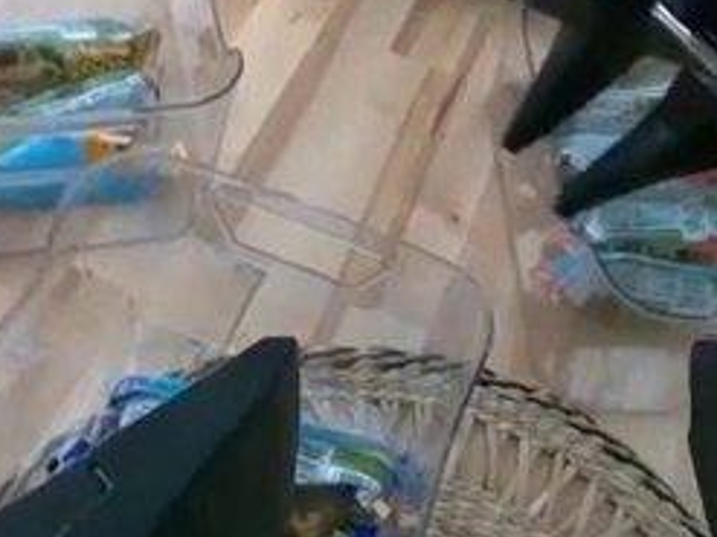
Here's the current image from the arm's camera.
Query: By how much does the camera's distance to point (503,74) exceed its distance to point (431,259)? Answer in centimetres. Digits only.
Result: 9.9
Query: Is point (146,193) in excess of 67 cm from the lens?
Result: No.
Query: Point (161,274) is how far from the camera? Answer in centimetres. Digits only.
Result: 47.3
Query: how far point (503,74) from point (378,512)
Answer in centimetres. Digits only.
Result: 32.6
